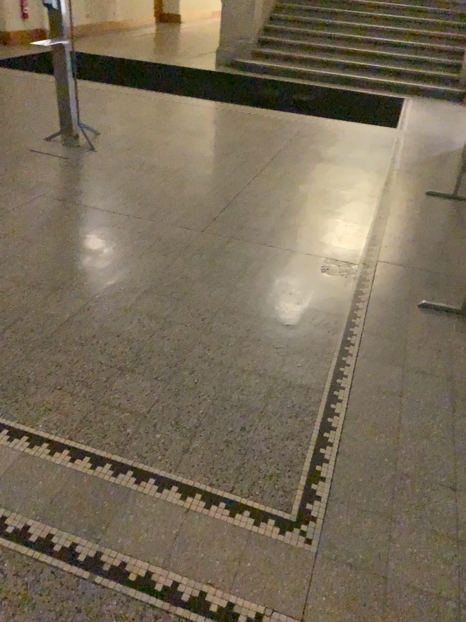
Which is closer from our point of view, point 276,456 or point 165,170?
point 276,456

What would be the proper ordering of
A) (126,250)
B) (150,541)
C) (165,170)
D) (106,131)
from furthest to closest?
(106,131)
(165,170)
(126,250)
(150,541)

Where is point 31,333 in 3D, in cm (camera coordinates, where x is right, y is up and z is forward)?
(-89, -13, 228)

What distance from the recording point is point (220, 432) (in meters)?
1.87

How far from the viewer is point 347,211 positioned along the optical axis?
12.3ft

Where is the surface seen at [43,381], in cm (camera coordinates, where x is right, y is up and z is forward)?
(-74, -30, 203)

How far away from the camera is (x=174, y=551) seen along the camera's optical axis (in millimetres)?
1470

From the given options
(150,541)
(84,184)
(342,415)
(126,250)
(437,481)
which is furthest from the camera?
(84,184)

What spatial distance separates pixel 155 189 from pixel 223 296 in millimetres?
1521

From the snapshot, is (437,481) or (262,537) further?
(437,481)

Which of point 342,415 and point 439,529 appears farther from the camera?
point 342,415

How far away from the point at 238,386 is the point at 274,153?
331 centimetres

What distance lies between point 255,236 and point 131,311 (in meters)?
1.12

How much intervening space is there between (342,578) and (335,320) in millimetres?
1316

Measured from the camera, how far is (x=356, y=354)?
233 centimetres

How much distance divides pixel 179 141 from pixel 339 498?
4035 millimetres

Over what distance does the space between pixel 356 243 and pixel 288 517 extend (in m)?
2.12

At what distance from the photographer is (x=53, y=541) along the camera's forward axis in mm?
1462

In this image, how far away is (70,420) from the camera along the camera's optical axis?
73.2 inches

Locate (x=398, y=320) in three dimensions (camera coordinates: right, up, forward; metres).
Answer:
(0.84, -0.08, 2.59)

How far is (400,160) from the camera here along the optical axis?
4.92 metres

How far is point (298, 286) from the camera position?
2.80m

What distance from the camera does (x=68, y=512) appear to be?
5.11 feet
